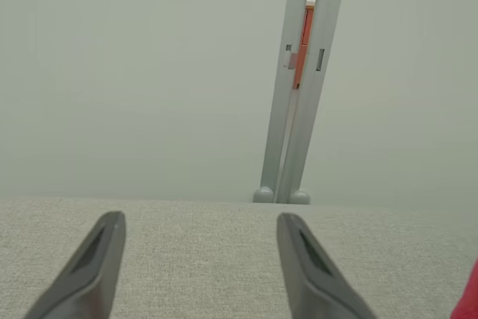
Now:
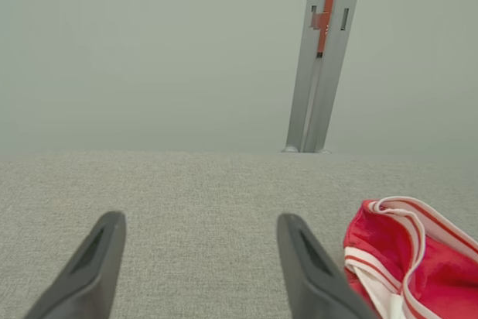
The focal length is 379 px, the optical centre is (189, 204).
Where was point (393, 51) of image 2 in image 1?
[370, 93]
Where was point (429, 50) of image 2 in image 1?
[407, 93]
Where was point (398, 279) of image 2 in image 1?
out of view
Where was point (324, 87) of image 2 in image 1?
[299, 128]
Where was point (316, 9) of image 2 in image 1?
[291, 48]
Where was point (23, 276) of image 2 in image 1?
out of view
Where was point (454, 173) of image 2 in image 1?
[437, 236]
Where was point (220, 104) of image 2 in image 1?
[190, 143]
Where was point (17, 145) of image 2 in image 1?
out of view
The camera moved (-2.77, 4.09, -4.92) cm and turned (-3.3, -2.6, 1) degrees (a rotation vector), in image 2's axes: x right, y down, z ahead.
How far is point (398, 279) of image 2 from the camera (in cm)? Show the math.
In image 1: out of view, so can't triangulate
Estimated depth ≈ 23.4 cm
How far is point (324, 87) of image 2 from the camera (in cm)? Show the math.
In image 1: (299, 128)
Lens distortion: small
Without the rotation = (299, 128) rotated by (3.3, 2.6, -1) degrees = (318, 102)
Shift in y = 102 - 87 = 15 px
Pixels from centre = 102 - 204 = -102 px
Depth = (focal length × move down - pixels from centre × move ahead) / shift = (379 × 4.09 - (-102) × (-4.92)) / 15 = (1550.11 - 501.84) / 15 = 1048.27 / 15 = 69.9 cm
